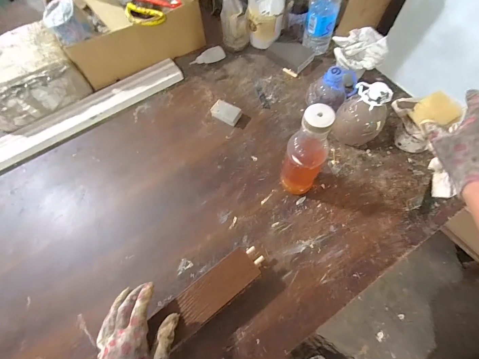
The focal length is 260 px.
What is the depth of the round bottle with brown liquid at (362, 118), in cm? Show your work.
Edges: (375, 81), (357, 146)
Actual size ~ 13.3 cm
Size in the image = sqrt((375 - 357)**2 + (146 - 81)**2) = 67 px
Distance = focal length * actual size / size in the image = 260 * 13.3 / 67 = 51.6 cm
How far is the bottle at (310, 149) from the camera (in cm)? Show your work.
Edges: (329, 106), (287, 190)
Actual size ~ 15.7 cm
Size in the image = sqrt((329 - 287)**2 + (190 - 106)**2) = 94 px
Distance = focal length * actual size / size in the image = 260 * 15.7 / 94 = 43.4 cm
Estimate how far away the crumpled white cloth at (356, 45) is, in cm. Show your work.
Edges: (333, 49), (388, 49)
Actual size ~ 11.8 cm
Size in the image = 388 - 333 = 55 px
Distance = focal length * actual size / size in the image = 260 * 11.8 / 55 = 55.8 cm
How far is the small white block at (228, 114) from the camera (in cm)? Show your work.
Edges: (212, 105), (239, 119)
Actual size ~ 6.7 cm
Size in the image = sqrt((239 - 212)**2 + (119 - 105)**2) = 30 px
Distance = focal length * actual size / size in the image = 260 * 6.7 / 30 = 58.1 cm
